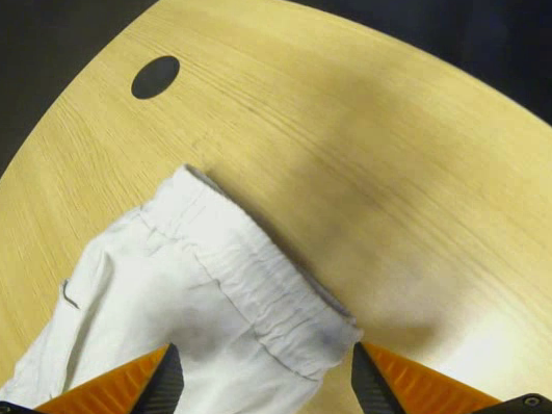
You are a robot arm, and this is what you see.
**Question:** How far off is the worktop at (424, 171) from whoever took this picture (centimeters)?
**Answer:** 18 cm

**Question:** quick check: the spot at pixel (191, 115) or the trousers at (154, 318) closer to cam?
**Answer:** The trousers at (154, 318)

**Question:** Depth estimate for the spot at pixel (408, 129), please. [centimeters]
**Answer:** 19 cm

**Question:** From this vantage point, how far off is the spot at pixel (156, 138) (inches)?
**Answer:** 10 in

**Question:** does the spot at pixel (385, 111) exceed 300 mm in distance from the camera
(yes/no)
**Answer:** No

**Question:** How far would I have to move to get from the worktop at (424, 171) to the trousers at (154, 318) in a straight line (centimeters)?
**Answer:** 19 cm

